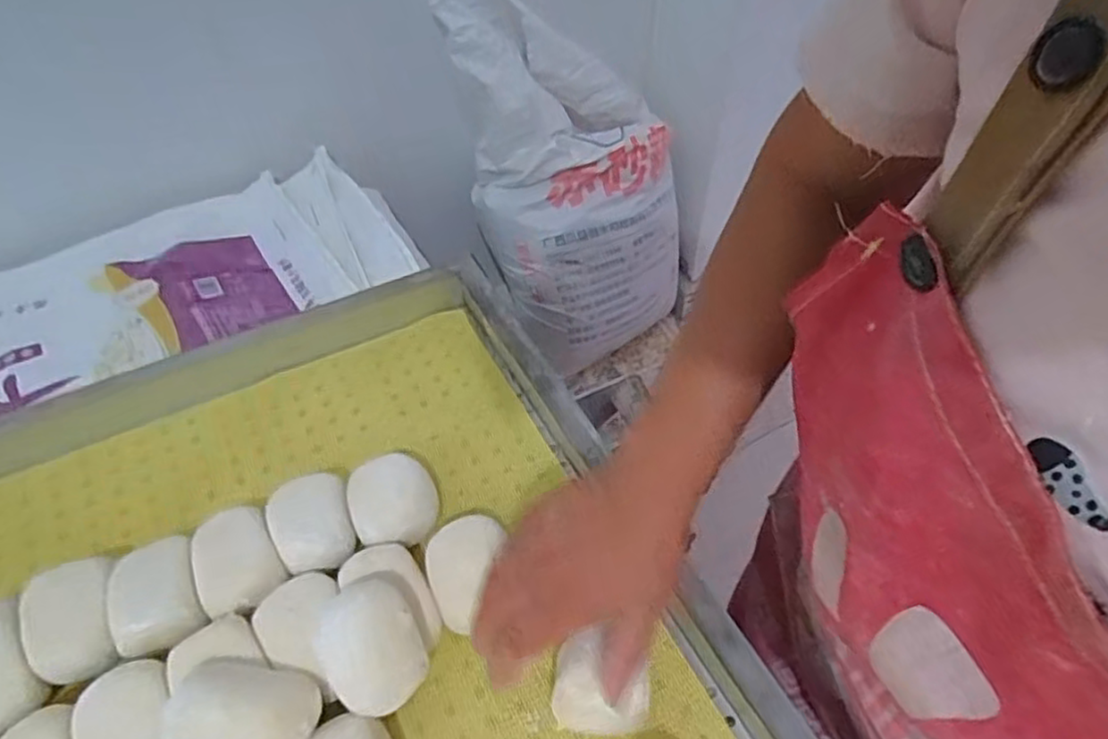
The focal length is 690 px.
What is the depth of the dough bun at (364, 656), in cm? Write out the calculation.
Edge pixels: (373, 577), (373, 718)
Actual size ≈ 8.5 cm
Size in pixels = 718 - 577 = 141 px
Depth = focal length · actual size / size in pixels = 690 · 8.5 / 141 = 41.6 cm
